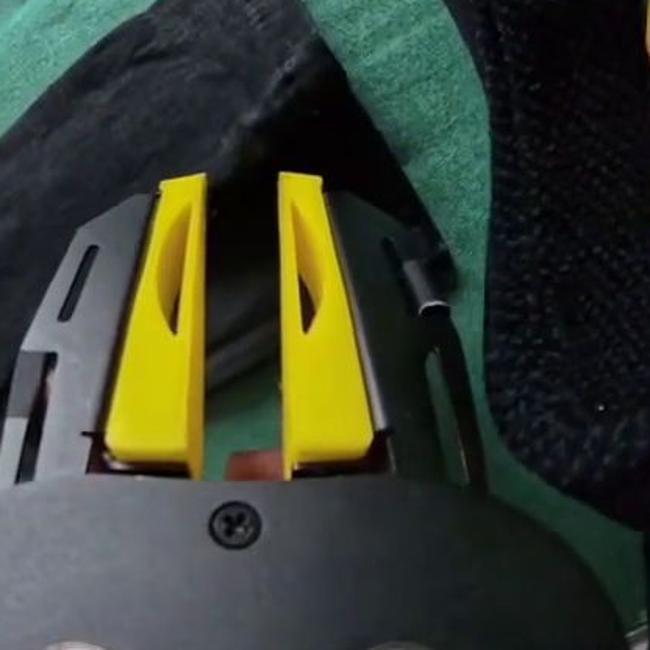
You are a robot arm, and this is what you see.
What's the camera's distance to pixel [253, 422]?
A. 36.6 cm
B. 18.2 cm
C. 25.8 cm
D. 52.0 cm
C. 25.8 cm
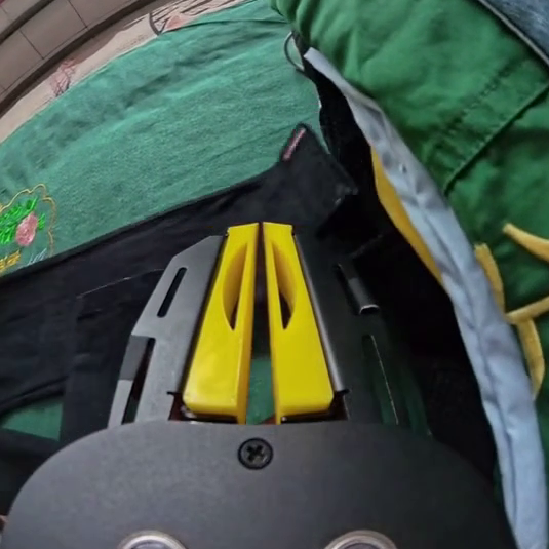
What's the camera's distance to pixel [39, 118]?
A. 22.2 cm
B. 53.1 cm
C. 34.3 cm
B. 53.1 cm
